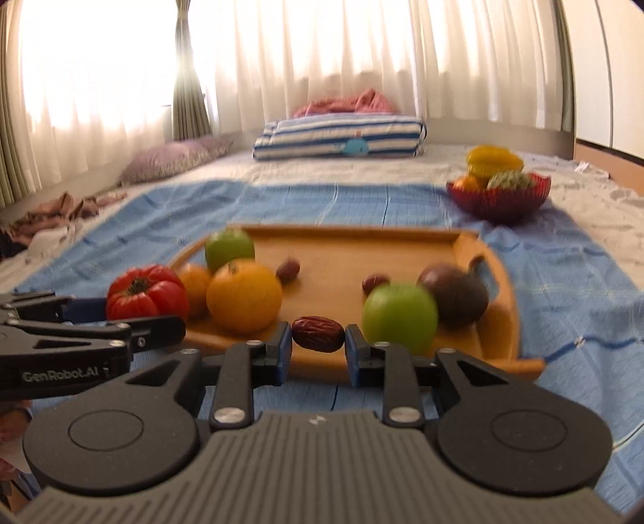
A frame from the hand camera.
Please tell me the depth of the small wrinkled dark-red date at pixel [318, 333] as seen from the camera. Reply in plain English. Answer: I'd say 0.138 m.
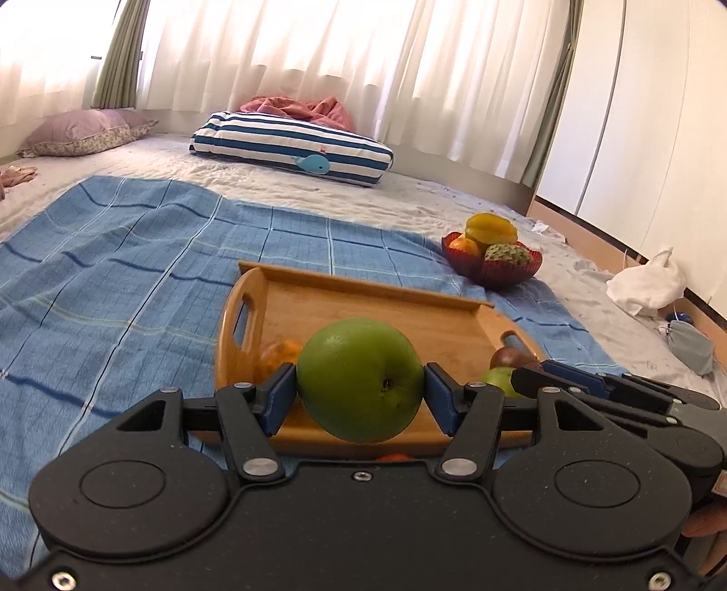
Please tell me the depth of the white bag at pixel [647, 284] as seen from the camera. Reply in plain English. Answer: I'd say 0.759 m.
